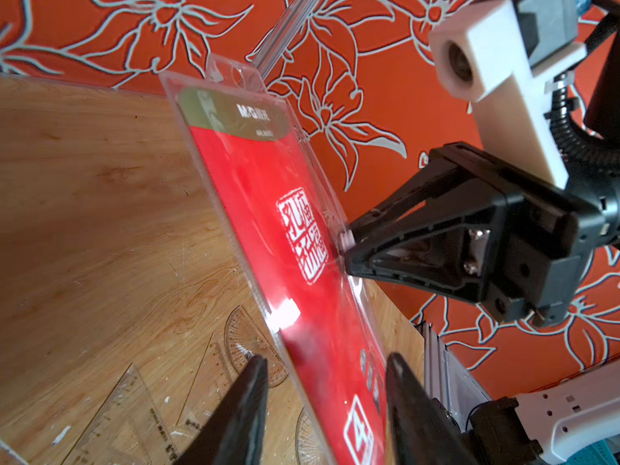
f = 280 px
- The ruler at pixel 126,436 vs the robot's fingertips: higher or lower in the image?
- The ruler at pixel 126,436 is lower in the image.
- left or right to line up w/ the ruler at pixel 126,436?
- Should be left.
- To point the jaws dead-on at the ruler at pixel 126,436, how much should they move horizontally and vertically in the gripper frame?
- You'd move 15.0 centimeters left and 15.2 centimeters down.
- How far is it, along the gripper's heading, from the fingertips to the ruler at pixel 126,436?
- About 5.4 centimeters.
